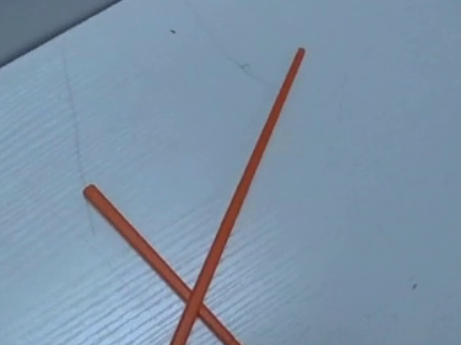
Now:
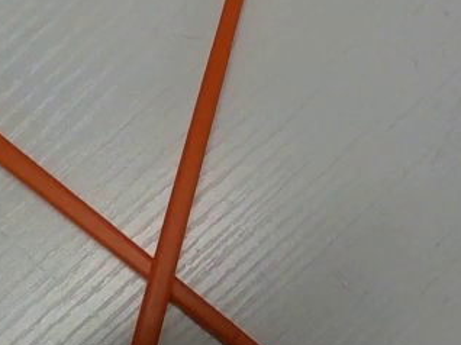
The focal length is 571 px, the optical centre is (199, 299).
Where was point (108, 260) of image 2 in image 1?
[165, 288]
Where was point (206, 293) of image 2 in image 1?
[218, 315]
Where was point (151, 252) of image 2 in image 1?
[191, 287]
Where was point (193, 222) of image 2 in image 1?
[217, 274]
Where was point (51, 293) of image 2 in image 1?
[131, 302]
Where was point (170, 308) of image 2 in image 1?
[197, 320]
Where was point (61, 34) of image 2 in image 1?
[158, 159]
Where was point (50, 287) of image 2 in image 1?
[131, 298]
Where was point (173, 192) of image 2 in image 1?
[207, 255]
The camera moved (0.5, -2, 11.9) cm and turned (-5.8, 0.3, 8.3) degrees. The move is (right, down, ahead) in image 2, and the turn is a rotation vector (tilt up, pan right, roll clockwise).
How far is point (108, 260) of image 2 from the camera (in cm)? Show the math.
In image 1: (165, 288)
Lens distortion: small
With the camera's turn undone = (165, 288) rotated by (5.8, -0.3, -8.3) degrees = (156, 235)
Disparity in x = 156 − 108 = 48 px
Pixels from centre = 156 − 199 = -43 px
Depth = (focal length × move right − pixels from centre × move ahead) / disparity = (571 × 0.5 − (-43) × 11.9) / 48 = (285.5 − (-511.7)) / 48 = 797.2 / 48 = 16.6 cm
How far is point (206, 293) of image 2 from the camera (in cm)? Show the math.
In image 1: (218, 315)
Lens distortion: small
With the camera's turn undone = (218, 315) rotated by (5.8, -0.3, -8.3) degrees = (213, 255)
Disparity in y = 255 − 293 = -38 px
Pixels from centre = 255 − 299 = -44 px
Depth = (focal length × move down − pixels from centre × move ahead) / disparity = (571 × (-2) − (-44) × 11.9) / (-38) = (-1142 − (-523.6)) / (-38) = -618.4 / (-38) = 16.3 cm
